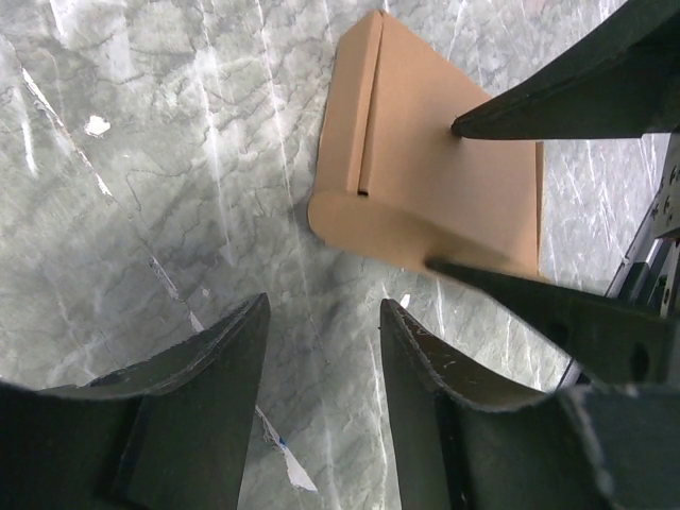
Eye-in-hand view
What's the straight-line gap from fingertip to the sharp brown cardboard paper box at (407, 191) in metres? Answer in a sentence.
I'd put it at 0.055 meters.

